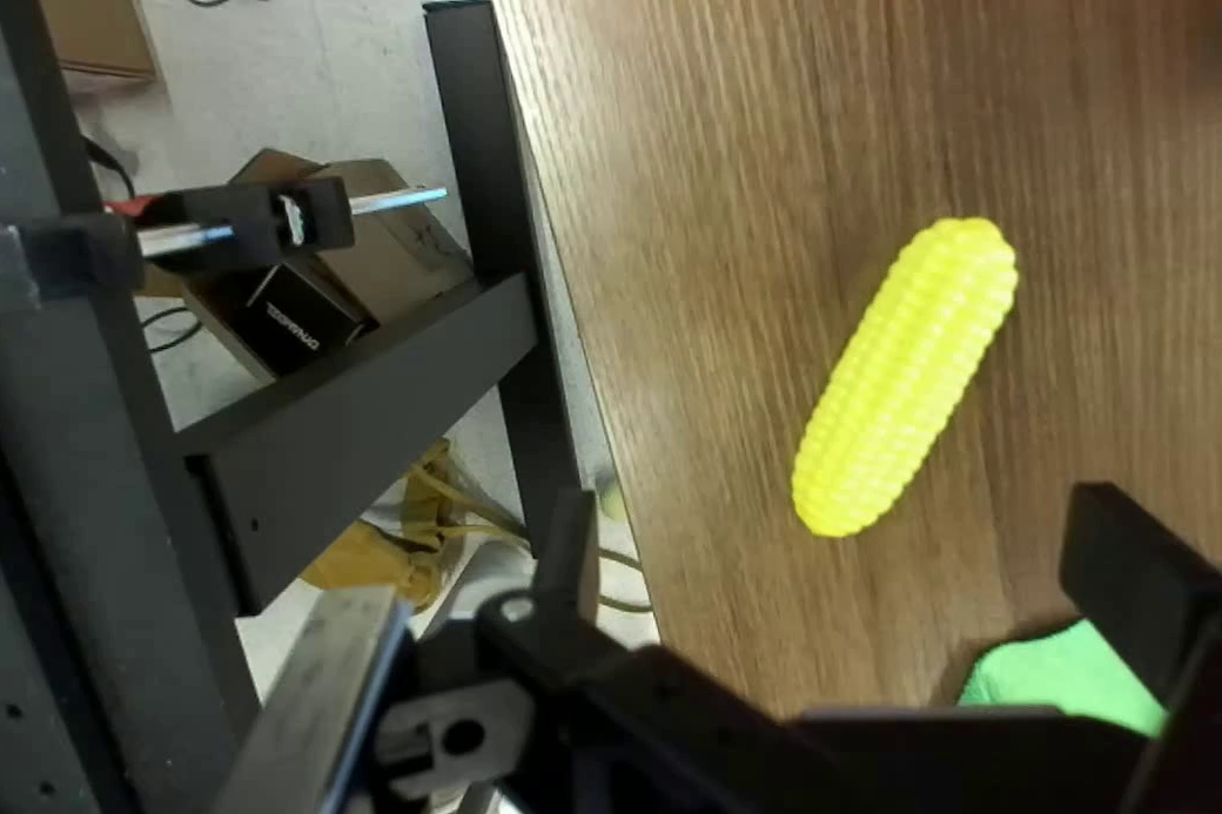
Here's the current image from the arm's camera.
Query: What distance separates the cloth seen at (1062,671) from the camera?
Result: roughly 10.6 inches
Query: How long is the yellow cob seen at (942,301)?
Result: roughly 3.7 inches
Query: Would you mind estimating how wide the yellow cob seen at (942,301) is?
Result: roughly 1.3 inches
